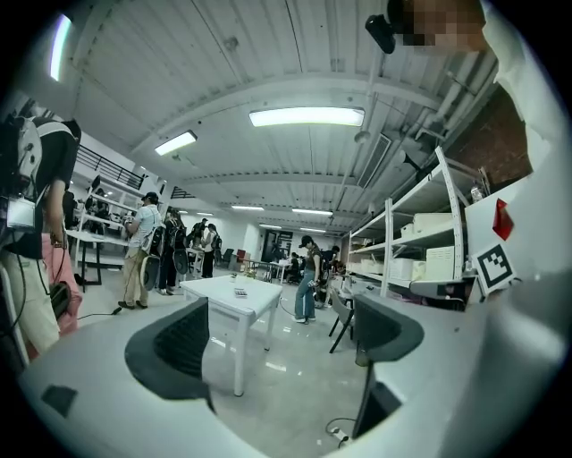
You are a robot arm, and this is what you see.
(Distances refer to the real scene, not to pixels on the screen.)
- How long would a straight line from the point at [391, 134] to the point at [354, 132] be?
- About 521 millimeters.
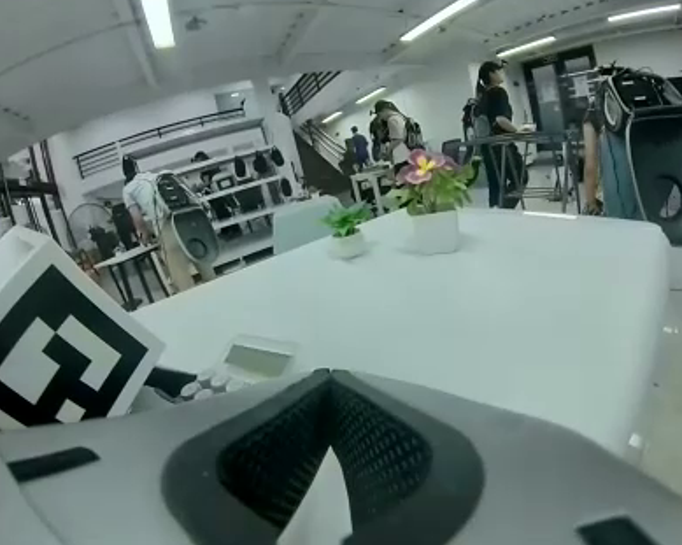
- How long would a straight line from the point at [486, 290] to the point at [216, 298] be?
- About 427 millimeters.
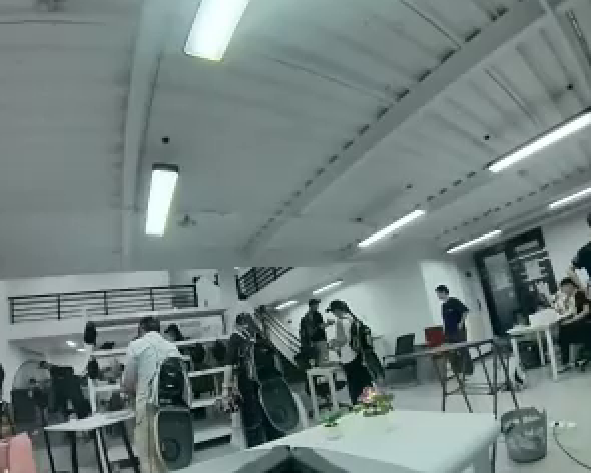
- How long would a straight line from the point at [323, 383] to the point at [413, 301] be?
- About 2120 millimeters.
